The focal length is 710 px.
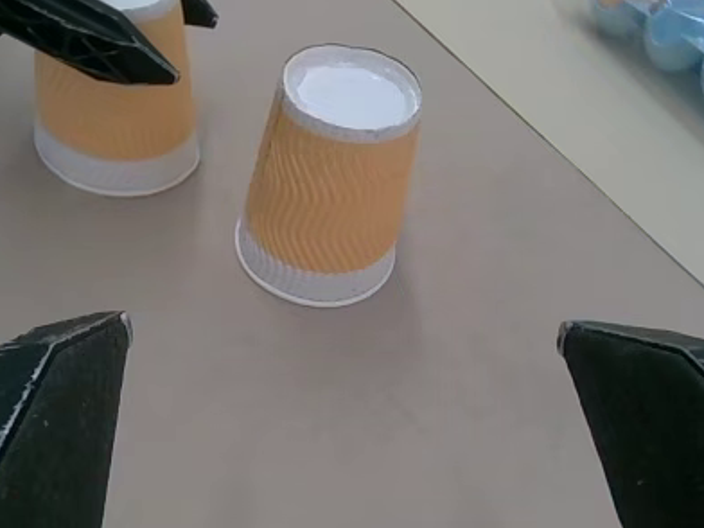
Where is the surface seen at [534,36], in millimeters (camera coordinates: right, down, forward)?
(121, -151, 487)

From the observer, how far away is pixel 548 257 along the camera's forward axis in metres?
0.343

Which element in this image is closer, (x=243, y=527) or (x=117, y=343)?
(x=117, y=343)

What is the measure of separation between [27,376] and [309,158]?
19.2 centimetres

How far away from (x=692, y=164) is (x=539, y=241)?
135 mm

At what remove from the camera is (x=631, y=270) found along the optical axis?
34.9 cm

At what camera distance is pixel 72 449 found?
0.242 feet

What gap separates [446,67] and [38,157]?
24.7 cm

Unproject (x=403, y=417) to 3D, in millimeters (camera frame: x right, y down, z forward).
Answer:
(19, 58, 266)

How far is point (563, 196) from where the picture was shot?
14.84 inches

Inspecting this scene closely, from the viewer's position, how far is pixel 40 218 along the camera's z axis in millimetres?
292

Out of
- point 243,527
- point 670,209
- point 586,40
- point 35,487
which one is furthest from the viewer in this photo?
point 586,40

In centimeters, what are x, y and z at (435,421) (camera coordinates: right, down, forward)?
(3.1, 5.9, 26.8)

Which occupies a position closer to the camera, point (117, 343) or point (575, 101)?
point (117, 343)

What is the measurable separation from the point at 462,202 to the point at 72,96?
7.39 inches

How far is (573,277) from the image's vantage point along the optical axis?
33.8cm

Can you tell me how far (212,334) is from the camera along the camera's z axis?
273mm

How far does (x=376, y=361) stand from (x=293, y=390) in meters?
0.037

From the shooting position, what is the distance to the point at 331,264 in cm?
28.5

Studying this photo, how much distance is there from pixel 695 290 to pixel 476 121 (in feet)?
0.476

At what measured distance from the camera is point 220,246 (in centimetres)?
30.4

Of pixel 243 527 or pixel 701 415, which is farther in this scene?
pixel 243 527

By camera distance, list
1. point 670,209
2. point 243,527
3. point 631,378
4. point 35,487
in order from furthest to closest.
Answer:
point 670,209 → point 243,527 → point 631,378 → point 35,487
